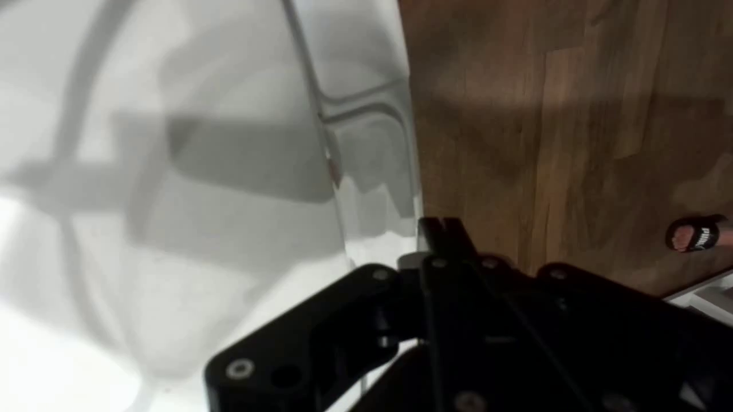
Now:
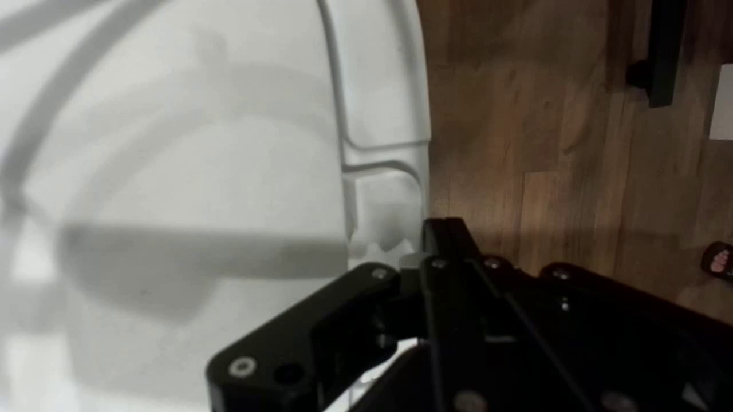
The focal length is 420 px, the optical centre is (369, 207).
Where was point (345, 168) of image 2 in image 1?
[323, 119]
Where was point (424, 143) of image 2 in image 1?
[403, 80]
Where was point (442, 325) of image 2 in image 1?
on the gripper
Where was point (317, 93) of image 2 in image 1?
[282, 52]
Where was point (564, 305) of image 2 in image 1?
on the gripper
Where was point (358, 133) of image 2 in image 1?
[332, 86]
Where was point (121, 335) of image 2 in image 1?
[146, 296]
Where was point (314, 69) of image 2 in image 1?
[274, 27]
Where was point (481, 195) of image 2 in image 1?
[499, 83]
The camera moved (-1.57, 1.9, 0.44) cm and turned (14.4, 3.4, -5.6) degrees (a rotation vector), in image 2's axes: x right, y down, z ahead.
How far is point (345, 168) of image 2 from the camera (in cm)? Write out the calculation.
Match in image 1: (323, 119)
Lens distortion: small
With the camera's turn undone = (323, 119) rotated by (-14.4, -3.4, 5.6) degrees = (302, 220)
Parallax in y = 220 - 168 = 52 px
Pixels from centre = 220 - 207 = 13 px
Depth = (focal length × move down - pixels from centre × move ahead) / parallax = (420 × 1.9 - 13 × 0.44) / 52 = (798 - 5.72) / 52 = 792.28 / 52 = 15.2 cm
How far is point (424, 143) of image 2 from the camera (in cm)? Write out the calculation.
Match in image 1: (403, 80)
Lens distortion: small
With the camera's turn undone = (403, 80) rotated by (-14.4, -3.4, 5.6) degrees = (384, 192)
Parallax in y = 192 - 143 = 49 px
Pixels from centre = 192 - 207 = -15 px
Depth = (focal length × move down - pixels from centre × move ahead) / parallax = (420 × 1.9 - (-15) × 0.44) / 49 = (798 - (-6.6)) / 49 = 804.6 / 49 = 16.4 cm
